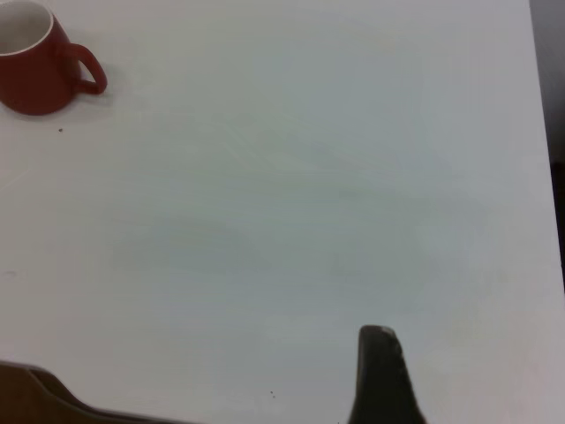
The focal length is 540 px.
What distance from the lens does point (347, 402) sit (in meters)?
0.451

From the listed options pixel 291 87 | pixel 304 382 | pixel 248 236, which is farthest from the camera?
pixel 291 87

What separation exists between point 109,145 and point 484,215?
38.7 centimetres

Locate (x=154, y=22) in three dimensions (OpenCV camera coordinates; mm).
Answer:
(-146, -231, 645)

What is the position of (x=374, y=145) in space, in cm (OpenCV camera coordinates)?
(10.3, -7.6, 57.0)

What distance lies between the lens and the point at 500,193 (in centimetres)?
54.6

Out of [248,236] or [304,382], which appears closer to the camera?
[304,382]

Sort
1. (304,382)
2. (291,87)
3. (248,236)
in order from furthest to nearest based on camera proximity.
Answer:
1. (291,87)
2. (248,236)
3. (304,382)

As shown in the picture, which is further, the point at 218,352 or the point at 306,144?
the point at 306,144

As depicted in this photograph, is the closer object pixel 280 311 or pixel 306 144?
pixel 280 311

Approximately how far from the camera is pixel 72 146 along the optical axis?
0.562m

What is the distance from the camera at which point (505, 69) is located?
0.621 m

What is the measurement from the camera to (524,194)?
546 mm

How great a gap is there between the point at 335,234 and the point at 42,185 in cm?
29.6

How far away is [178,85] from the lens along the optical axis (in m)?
0.603

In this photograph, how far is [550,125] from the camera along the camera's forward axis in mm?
932

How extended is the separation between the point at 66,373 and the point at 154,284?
102 millimetres

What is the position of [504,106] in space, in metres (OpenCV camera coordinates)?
(0.250, -0.121, 0.597)

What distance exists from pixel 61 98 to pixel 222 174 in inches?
7.50

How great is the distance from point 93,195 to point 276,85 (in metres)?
0.233

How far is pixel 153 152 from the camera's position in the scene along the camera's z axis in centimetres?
56.1

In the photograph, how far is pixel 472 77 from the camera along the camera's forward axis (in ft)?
2.019
